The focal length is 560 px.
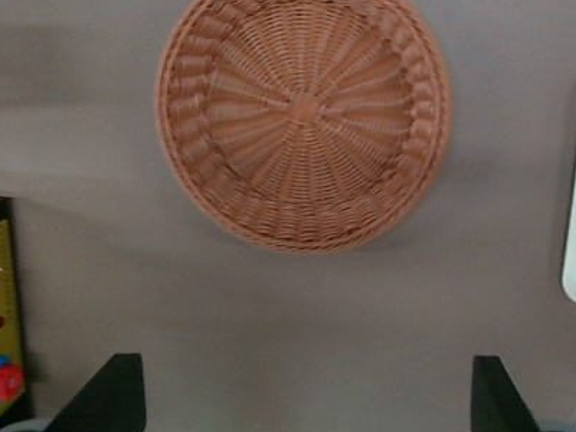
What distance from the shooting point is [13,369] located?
2.324ft

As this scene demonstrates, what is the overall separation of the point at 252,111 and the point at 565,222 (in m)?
0.363

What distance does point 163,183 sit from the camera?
65.4 centimetres

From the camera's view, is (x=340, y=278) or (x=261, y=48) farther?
(x=340, y=278)

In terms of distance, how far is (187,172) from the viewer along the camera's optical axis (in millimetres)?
594

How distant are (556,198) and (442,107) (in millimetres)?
179

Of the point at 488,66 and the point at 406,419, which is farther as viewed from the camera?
the point at 406,419

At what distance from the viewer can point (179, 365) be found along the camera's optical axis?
0.726 metres

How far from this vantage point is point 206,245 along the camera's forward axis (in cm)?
66.9

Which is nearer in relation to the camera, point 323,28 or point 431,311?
point 323,28

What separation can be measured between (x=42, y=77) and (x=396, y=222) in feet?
1.374

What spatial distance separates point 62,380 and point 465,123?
1.956 feet

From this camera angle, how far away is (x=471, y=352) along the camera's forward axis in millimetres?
654

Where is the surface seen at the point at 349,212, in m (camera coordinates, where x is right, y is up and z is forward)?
(0.066, 0.004, 0.596)

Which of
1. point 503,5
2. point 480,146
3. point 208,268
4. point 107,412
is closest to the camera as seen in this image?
point 107,412

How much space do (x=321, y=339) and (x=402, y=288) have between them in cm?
11.7

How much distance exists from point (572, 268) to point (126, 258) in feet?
1.699

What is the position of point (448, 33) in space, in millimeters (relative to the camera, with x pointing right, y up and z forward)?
(164, 187, 548)

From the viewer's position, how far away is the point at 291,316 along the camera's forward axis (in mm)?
679

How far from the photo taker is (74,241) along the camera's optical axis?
697 mm

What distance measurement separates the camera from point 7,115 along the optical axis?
0.661 metres

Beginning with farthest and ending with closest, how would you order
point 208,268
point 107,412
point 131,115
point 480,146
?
point 208,268, point 131,115, point 480,146, point 107,412

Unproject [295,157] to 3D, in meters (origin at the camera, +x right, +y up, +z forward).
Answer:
(0.010, 0.063, 0.604)
